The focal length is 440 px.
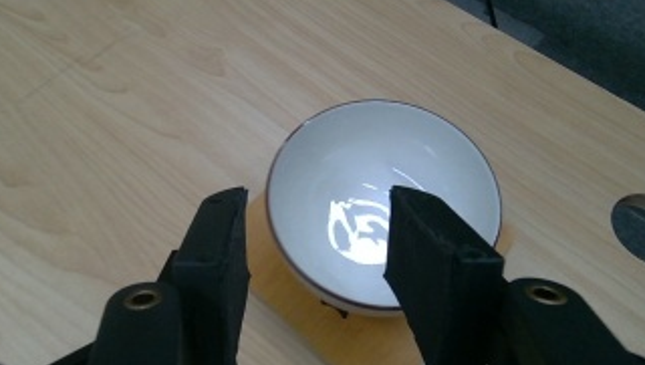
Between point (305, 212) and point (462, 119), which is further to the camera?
point (462, 119)

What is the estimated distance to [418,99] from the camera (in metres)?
0.337

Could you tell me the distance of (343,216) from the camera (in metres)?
0.218

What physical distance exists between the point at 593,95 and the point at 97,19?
40.1 centimetres

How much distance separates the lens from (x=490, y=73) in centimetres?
35.3

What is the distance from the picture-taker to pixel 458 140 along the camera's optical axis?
9.37 inches

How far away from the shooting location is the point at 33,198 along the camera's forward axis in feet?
0.929

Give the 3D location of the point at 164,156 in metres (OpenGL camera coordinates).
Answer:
(-0.113, 0.019, -0.303)

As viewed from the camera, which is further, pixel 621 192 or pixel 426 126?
pixel 621 192

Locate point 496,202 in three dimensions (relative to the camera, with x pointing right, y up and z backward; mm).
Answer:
(85, -10, -223)

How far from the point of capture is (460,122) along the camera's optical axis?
330mm

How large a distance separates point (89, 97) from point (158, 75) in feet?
0.180

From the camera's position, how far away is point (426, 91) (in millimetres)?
340

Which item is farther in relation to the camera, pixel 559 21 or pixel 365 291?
pixel 559 21

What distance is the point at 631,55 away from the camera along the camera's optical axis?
1.302 meters

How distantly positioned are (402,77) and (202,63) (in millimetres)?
157

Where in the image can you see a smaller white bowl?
(381, 200)

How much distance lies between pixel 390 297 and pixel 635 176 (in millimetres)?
225
